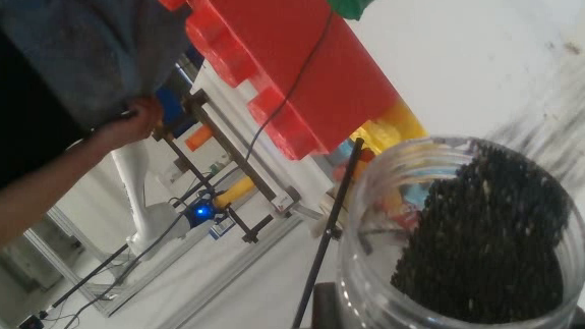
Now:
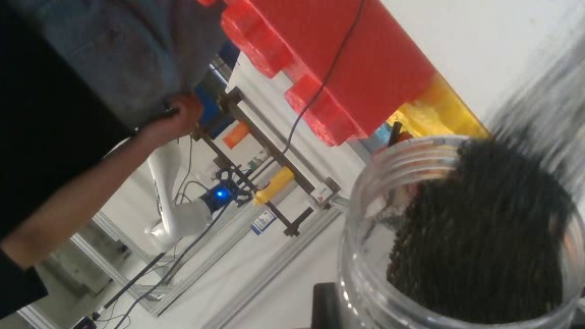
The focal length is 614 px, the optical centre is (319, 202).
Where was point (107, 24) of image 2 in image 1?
[67, 22]
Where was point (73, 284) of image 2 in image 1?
[24, 278]
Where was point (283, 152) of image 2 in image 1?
[246, 158]
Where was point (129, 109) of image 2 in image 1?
[86, 109]
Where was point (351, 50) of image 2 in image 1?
[316, 65]
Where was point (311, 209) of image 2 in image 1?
[271, 216]
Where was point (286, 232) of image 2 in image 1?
[245, 238]
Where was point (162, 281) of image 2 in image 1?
[117, 281]
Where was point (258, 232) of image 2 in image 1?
[216, 237]
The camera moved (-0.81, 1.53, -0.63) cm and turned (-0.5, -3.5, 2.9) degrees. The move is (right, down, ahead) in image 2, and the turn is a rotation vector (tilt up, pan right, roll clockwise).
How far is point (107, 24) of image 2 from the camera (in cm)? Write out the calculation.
Same point in image 1: (67, 22)
Lens distortion: small
With the camera's turn undone = (67, 22) rotated by (0.5, 3.5, -2.9) degrees = (101, 32)
Disparity in y = 32 - 24 = 8 px, too small to triangulate
Depth: about 101.3 cm
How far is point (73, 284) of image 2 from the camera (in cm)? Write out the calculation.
Same point in image 1: (24, 278)
Lens distortion: small
With the camera's turn undone = (24, 278) rotated by (0.5, 3.5, -2.9) degrees = (73, 284)
Disparity in x = 73 - 73 = 0 px, too small to triangulate
Depth: about 575.1 cm
